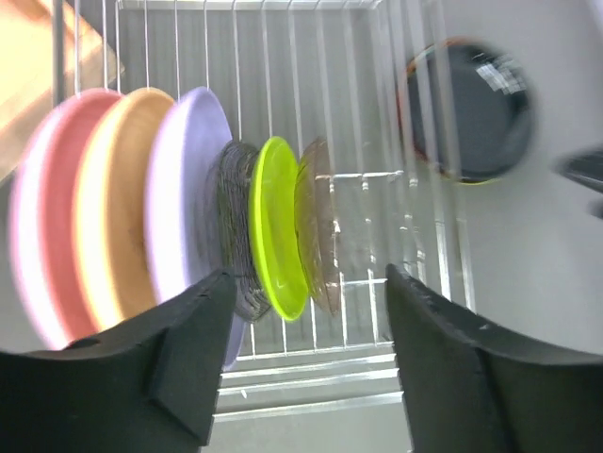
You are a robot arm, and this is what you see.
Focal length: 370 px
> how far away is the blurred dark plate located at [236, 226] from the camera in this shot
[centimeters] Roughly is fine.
Around 24 centimeters
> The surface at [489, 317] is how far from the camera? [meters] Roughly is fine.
Around 0.40 meters
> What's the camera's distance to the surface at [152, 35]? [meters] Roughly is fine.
Around 0.40 meters
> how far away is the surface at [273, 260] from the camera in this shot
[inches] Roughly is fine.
Around 10 inches
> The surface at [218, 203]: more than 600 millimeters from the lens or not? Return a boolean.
False
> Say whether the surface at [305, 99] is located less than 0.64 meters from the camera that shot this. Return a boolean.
True
